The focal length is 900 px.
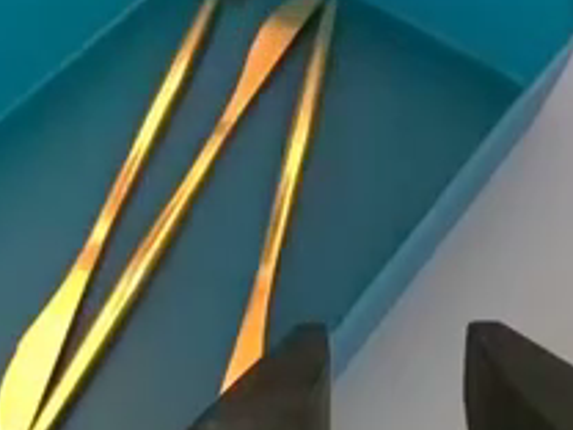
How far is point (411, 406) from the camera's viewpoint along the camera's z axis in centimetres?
29.1

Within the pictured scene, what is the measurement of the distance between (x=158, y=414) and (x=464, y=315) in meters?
0.109

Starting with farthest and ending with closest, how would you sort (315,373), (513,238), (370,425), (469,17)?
(469,17)
(513,238)
(370,425)
(315,373)

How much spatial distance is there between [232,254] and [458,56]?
0.131 metres

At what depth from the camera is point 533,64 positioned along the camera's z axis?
0.350 meters

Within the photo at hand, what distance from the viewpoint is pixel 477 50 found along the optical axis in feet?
1.192

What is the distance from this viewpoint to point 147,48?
0.368 m

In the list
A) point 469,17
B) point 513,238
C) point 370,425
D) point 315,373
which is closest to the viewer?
point 315,373

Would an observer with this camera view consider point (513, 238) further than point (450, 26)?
No

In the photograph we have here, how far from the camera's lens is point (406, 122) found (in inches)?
13.71

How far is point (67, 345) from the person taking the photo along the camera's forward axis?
0.297m

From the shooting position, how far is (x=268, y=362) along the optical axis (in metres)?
0.093

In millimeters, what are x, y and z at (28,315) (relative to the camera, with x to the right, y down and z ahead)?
(-86, 34, 303)

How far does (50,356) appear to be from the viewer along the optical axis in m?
0.291

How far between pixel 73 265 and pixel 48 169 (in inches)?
1.71

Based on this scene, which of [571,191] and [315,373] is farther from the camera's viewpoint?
[571,191]

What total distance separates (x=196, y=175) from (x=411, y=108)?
3.53 inches

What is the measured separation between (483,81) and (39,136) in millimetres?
177

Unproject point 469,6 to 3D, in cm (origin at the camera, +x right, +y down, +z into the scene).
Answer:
(7.3, -8.3, 35.3)

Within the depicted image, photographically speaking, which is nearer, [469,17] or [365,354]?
[365,354]

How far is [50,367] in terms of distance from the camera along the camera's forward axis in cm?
28.9

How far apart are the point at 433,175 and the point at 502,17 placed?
0.227 feet

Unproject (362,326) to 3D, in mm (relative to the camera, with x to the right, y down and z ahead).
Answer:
(24, 34, 275)
